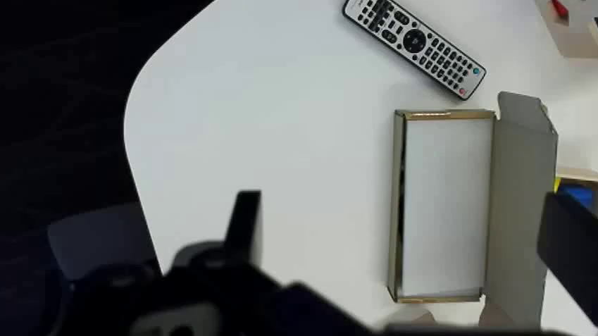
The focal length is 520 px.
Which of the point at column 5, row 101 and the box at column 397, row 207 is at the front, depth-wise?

The box at column 397, row 207.

